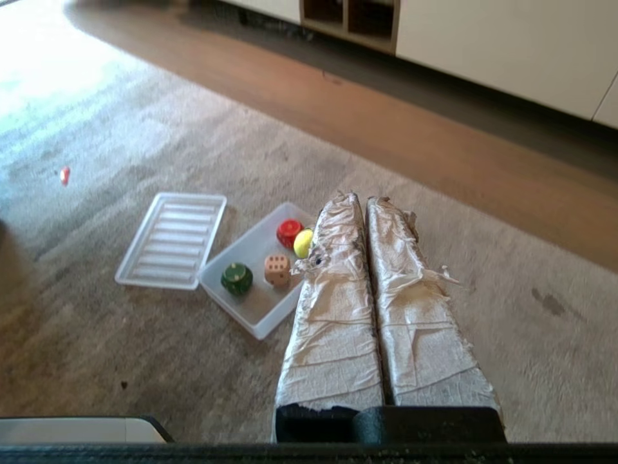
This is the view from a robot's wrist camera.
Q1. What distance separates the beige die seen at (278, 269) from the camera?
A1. 34.1 inches

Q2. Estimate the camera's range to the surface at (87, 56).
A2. 63.3 inches

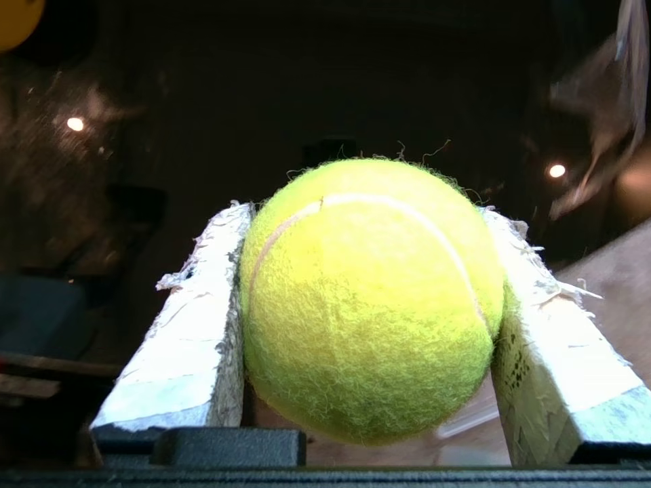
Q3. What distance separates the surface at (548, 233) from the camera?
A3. 9.6 inches

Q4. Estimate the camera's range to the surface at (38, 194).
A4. 9.5 inches

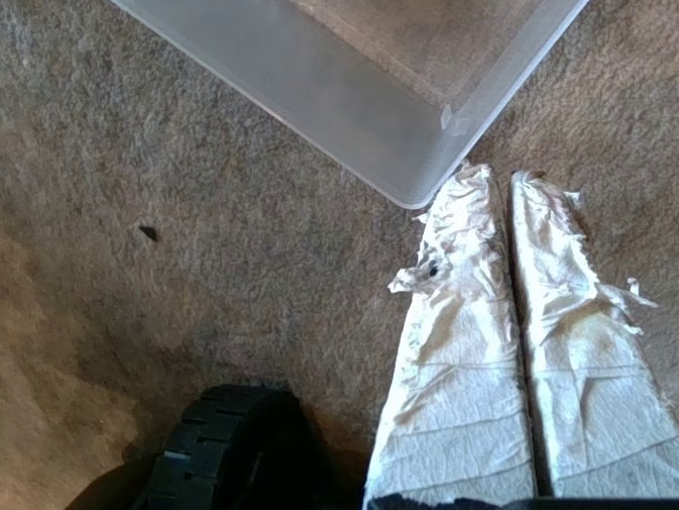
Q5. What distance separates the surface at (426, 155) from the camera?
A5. 13.2 inches

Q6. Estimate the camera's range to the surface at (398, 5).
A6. 13.2 inches

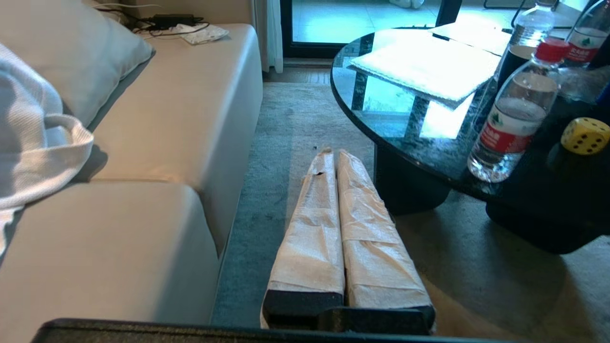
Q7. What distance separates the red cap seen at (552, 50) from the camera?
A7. 15.0 inches

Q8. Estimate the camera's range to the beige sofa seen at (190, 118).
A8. 25.7 inches

